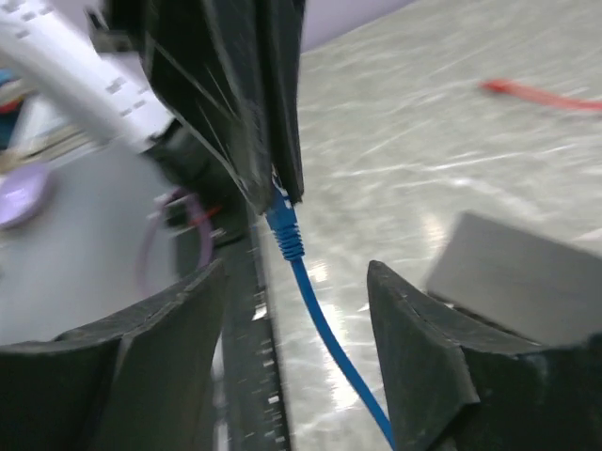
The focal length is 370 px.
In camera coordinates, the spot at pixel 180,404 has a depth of 9.9 cm.
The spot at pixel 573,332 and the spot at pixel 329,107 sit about 43.8 cm from each other.
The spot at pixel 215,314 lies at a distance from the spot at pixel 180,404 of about 3.8 cm.
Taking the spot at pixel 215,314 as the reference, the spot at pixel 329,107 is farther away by 45.6 cm.
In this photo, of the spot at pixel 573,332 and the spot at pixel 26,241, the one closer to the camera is the spot at pixel 573,332.
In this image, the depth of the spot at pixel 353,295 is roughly 42.1 cm.
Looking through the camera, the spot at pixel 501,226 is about 37.5 cm away.
